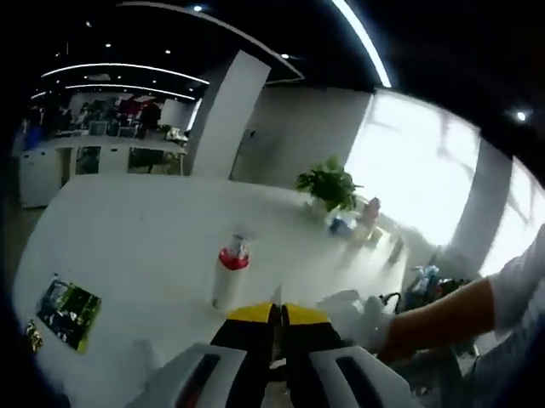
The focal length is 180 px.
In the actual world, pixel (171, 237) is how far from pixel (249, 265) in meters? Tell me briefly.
Straight line: 0.226m.
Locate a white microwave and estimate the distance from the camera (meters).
I can't spot any white microwave.
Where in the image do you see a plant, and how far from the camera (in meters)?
(328, 183), 0.975m
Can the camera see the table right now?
Yes
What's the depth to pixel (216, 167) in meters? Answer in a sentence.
Pixel (216, 167) sits about 2.639m away.
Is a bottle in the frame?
Yes
